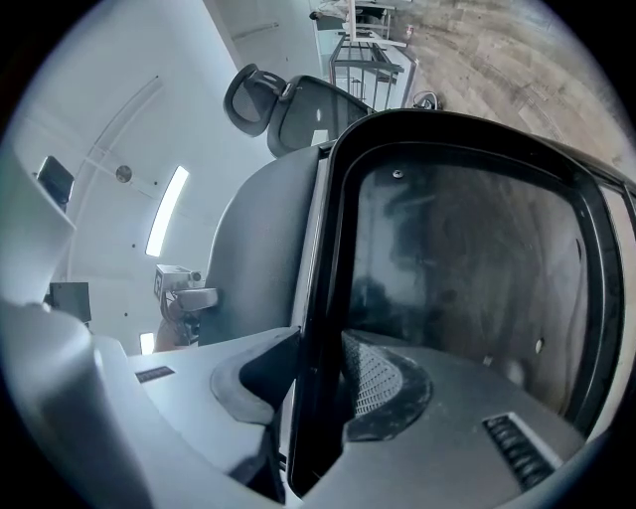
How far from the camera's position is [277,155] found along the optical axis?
0.40 metres

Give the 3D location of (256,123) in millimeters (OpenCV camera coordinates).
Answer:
(-210, -418, 372)

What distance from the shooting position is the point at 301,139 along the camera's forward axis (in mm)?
408

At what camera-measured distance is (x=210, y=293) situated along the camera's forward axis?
0.638ft

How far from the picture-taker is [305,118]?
0.40m

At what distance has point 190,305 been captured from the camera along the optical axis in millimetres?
183

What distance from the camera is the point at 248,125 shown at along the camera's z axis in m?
0.37

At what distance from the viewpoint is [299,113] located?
15.30 inches

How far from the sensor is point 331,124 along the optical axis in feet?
1.39

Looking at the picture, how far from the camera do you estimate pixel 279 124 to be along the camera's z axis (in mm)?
380
